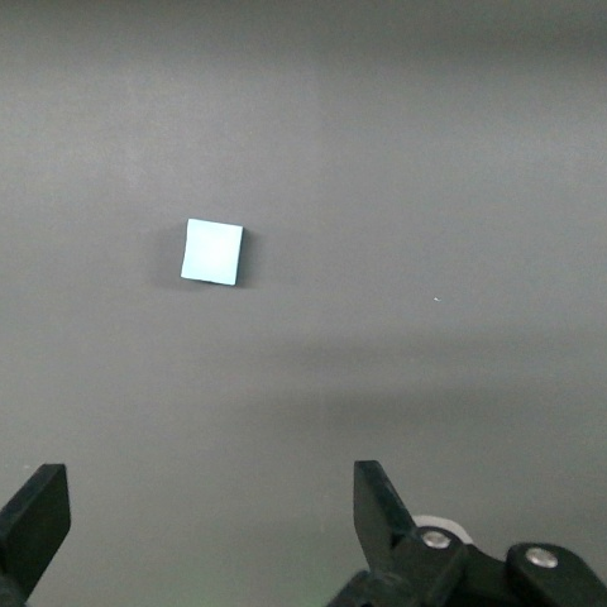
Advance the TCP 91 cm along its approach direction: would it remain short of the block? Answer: No.
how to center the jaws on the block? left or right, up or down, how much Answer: That's 2.4 cm left and 10.0 cm up.
